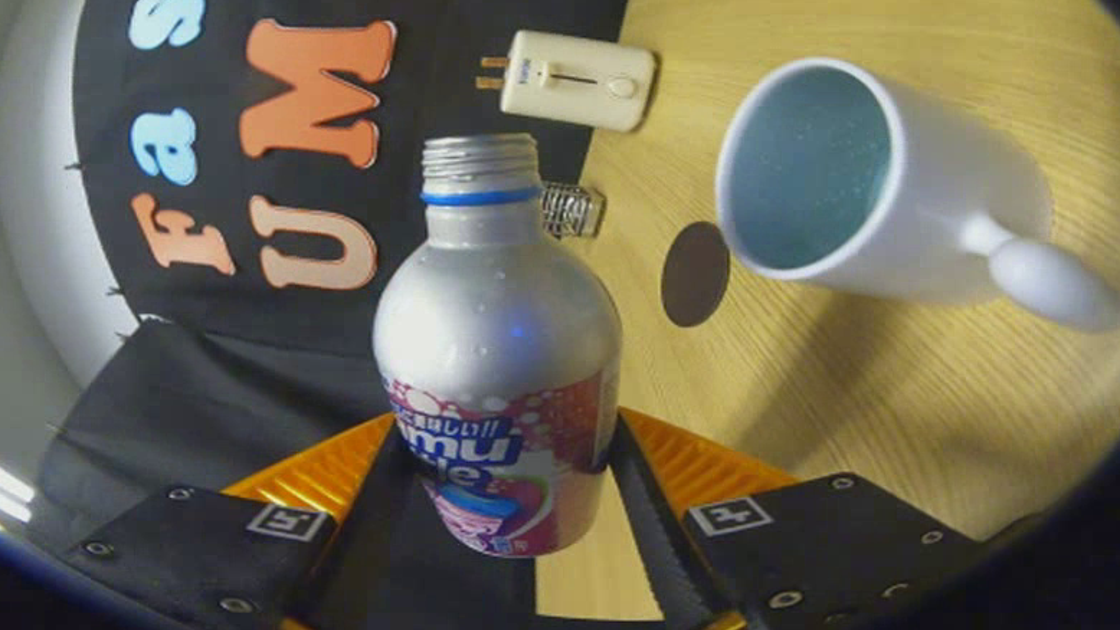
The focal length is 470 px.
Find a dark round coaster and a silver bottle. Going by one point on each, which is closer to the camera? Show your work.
Dark round coaster: at (696, 274), depth ≈ 35.3 cm
Silver bottle: at (497, 350), depth ≈ 9.9 cm
Compare the depths: 9.9 < 35.3
Closer: silver bottle
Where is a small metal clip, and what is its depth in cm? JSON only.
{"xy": [573, 210], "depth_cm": 64.2}
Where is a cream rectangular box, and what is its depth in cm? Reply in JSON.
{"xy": [579, 81], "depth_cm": 46.9}
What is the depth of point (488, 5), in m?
0.718
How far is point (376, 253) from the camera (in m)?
1.045
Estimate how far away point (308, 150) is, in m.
0.891
